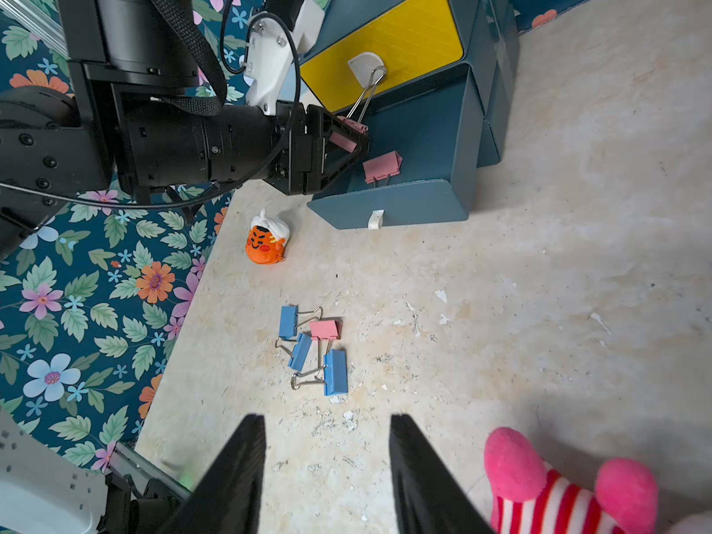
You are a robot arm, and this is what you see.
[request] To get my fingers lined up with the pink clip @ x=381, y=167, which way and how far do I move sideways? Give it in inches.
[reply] Right 2.7 inches.
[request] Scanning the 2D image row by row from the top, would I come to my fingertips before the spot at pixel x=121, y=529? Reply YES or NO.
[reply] YES.
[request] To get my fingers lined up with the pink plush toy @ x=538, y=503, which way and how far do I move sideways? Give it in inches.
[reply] Right 5.5 inches.
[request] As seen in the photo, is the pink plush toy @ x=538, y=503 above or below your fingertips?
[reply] Below.
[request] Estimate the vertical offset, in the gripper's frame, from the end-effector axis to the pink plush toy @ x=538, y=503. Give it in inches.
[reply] Down 5.2 inches.
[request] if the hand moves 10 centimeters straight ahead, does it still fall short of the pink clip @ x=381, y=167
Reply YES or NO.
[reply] YES.
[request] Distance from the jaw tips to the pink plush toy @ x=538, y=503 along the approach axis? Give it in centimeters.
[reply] 4.6 centimeters.
